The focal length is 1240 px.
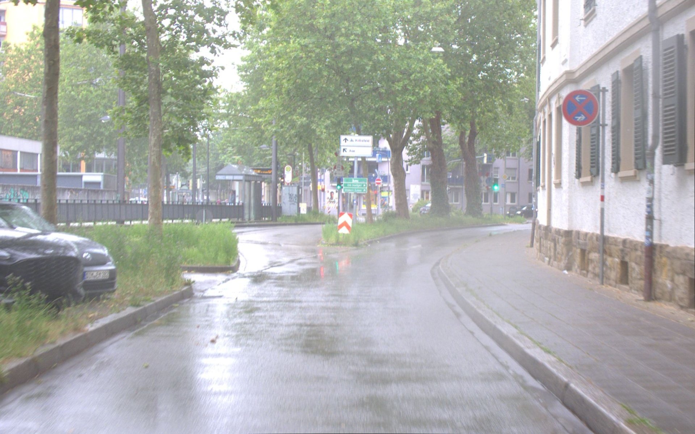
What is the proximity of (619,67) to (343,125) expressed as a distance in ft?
119

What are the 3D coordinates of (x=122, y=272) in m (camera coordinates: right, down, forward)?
(-3.05, 0.82, 16.95)

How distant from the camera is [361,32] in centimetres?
5444

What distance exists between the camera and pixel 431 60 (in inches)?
2281

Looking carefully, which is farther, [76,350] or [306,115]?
[306,115]

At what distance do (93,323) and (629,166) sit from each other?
974cm

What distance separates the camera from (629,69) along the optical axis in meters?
18.9

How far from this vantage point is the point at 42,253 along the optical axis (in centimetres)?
1362

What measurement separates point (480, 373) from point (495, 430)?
270 cm

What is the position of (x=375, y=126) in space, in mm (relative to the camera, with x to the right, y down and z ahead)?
(1347, -3890, 55965)

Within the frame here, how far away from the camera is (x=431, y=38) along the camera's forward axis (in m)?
63.0

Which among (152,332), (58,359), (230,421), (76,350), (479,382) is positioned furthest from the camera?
(152,332)

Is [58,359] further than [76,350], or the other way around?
[76,350]

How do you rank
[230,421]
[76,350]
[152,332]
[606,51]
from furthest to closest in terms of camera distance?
[606,51] → [152,332] → [76,350] → [230,421]

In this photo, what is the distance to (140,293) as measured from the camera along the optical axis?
16.7 metres

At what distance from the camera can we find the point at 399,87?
5602 cm

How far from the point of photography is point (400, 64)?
56816mm

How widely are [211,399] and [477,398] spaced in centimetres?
191

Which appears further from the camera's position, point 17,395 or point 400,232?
point 400,232

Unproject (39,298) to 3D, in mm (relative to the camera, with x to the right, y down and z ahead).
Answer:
(-2797, 786, 11355)

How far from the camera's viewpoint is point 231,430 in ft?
25.0

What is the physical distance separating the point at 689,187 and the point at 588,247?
7789mm

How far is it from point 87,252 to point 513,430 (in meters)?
7.29
